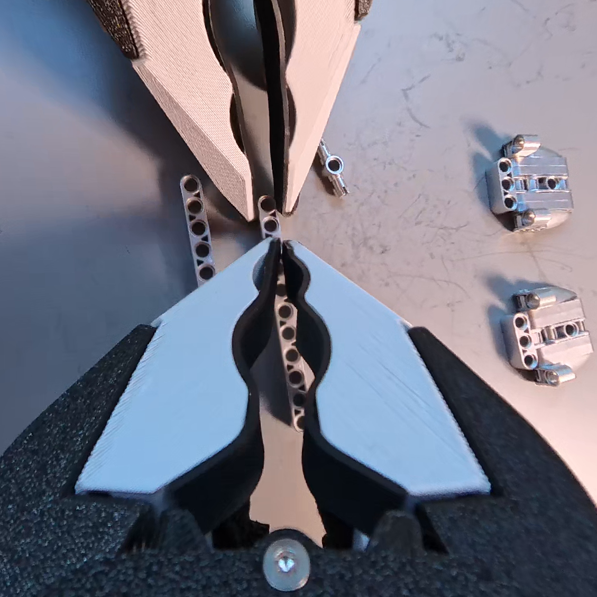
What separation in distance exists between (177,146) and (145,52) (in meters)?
0.051

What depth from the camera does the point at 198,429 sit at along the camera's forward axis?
0.073 meters

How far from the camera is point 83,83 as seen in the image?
0.150 metres

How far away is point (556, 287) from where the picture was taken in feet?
0.631

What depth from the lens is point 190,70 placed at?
113mm

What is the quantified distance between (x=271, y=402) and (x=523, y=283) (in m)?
0.124

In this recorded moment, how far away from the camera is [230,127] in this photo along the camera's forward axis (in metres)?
0.126

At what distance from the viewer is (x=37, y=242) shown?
0.142 metres

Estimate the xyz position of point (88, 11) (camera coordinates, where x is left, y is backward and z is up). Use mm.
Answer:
(77, -152, 106)

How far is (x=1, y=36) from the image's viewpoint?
0.472ft

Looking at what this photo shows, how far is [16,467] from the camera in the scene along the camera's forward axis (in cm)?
6.6

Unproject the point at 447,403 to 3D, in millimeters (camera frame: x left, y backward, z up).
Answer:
(-27, -80, -19)

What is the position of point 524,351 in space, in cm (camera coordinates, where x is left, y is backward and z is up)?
(-9.4, -18.0, -2.1)

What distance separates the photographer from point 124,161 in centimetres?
15.2
